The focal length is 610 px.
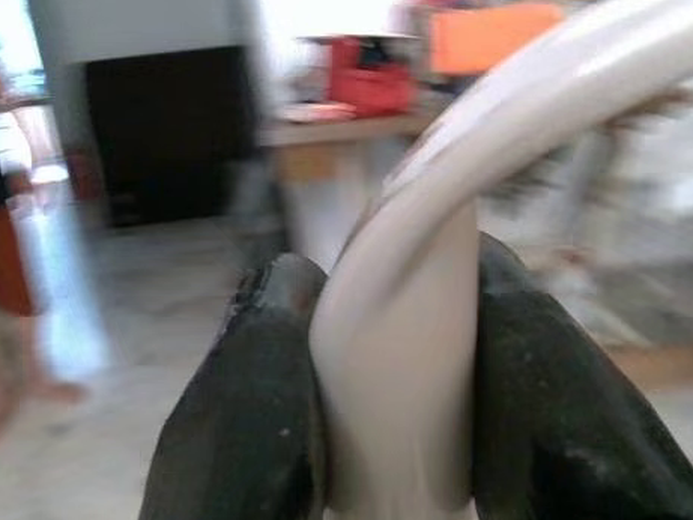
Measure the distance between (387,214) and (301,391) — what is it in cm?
2.0

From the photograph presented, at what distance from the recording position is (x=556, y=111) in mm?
64

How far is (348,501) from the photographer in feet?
0.24

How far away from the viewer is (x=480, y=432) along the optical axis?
2.72 inches

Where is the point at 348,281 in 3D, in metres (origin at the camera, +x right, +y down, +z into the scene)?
(0.000, 0.002, 0.062)

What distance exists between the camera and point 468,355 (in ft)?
0.22

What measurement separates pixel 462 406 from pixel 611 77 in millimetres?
39

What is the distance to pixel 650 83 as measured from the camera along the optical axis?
6.5 cm

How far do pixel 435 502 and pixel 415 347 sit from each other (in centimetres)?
2.4

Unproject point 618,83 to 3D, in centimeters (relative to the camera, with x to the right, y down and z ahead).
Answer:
(2.8, -1.8, 6.5)

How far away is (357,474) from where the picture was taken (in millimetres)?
71

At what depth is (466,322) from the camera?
66mm

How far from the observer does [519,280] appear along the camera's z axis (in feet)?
0.24

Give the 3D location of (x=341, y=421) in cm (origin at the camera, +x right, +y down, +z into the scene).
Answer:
(0.0, 1.8, 6.8)

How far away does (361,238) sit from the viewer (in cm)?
6.1
